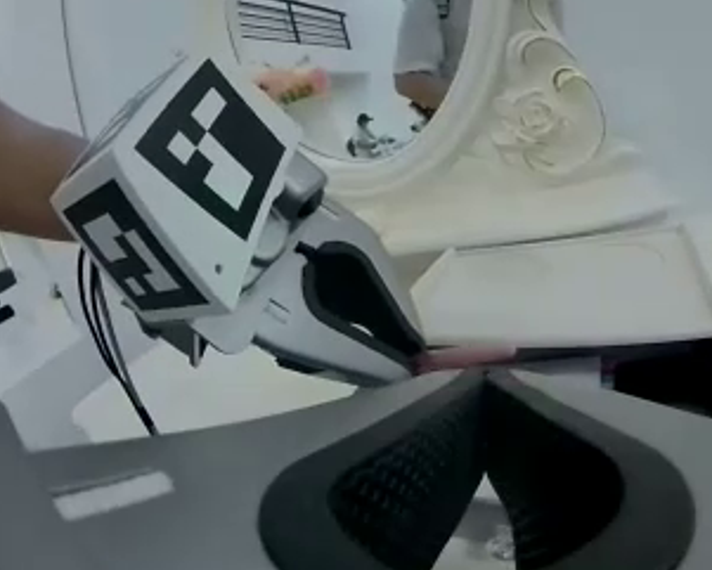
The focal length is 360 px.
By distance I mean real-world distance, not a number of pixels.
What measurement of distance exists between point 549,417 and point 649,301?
0.581 feet

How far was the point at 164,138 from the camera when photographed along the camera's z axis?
11.2 cm

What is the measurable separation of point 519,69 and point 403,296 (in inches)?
12.93

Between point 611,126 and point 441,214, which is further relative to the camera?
point 441,214

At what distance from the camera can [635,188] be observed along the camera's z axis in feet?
0.979

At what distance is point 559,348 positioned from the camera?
20.5 cm

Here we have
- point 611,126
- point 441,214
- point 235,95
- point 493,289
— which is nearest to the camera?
point 235,95

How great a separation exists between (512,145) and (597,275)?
24.3 centimetres

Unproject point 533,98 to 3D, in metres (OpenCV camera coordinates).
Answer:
(0.206, -0.225, 0.355)

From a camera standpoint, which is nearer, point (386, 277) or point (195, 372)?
point (386, 277)

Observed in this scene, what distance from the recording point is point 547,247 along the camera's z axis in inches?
12.05

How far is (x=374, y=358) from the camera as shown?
20.6 centimetres

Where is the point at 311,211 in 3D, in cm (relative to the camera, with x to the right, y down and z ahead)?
(-2.3, -3.5, 18.2)

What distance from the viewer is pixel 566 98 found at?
0.334 meters

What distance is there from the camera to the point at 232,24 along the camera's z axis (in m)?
0.571

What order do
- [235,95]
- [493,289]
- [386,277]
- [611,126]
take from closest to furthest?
1. [235,95]
2. [386,277]
3. [493,289]
4. [611,126]

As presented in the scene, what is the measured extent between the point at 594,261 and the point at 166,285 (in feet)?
0.932

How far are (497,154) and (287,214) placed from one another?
1.162ft

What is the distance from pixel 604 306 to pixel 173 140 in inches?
9.78

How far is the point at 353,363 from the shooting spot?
0.197m

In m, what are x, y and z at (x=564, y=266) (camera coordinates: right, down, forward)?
(0.171, -0.009, 0.268)

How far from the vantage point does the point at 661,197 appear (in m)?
0.256

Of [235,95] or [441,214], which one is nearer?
[235,95]
